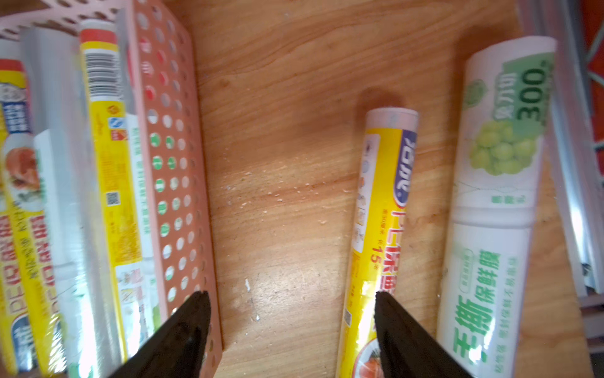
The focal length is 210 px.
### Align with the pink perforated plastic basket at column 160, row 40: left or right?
left

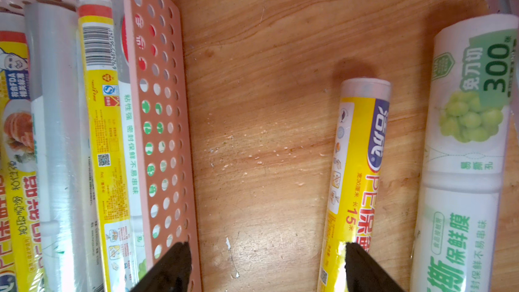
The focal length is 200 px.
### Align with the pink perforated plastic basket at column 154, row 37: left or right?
left

